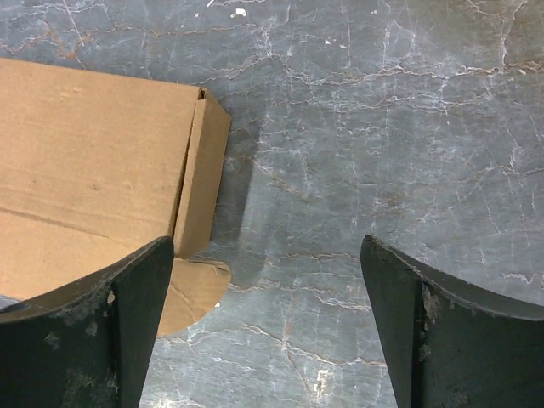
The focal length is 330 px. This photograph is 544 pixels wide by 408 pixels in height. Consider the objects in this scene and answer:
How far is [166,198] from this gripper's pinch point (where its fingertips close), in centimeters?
6.6

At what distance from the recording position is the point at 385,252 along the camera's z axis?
0.397 ft

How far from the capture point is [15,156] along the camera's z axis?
0.195 metres

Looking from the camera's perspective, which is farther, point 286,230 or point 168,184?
point 286,230

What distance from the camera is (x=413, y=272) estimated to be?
3.90 inches

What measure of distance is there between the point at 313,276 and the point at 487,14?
0.197 metres

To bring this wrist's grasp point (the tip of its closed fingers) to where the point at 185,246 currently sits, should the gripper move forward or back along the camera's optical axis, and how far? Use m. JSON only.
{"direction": "forward", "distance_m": 0.038}

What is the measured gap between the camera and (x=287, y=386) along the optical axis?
0.228 metres

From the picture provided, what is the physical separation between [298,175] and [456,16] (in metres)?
0.140

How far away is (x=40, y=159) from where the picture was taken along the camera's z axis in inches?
7.58

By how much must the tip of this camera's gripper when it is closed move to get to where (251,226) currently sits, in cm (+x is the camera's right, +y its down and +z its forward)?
(-1.1, -0.3, 8.0)

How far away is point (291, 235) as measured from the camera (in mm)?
225

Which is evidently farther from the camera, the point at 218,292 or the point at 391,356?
the point at 218,292

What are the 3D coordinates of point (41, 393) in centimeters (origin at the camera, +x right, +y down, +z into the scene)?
(-4.6, 3.8, 6.7)

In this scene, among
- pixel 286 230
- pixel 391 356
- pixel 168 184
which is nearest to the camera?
pixel 391 356

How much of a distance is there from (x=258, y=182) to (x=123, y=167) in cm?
8.6

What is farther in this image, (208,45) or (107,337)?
(208,45)

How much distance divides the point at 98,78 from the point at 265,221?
0.436 feet

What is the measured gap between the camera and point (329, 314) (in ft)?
0.729

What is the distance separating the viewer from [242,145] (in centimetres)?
23.0

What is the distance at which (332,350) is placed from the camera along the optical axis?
22.2cm

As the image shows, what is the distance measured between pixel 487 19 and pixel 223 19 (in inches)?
6.66

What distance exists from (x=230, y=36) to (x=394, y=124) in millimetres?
127

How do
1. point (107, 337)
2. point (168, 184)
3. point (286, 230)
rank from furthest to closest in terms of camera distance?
point (286, 230)
point (168, 184)
point (107, 337)

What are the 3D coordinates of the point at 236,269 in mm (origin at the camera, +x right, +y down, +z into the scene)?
(-24, 45, 232)

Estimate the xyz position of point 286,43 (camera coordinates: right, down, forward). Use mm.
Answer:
(11, -108, 223)

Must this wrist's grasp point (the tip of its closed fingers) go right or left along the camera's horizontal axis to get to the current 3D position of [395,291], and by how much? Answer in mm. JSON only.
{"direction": "right", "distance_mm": 44}
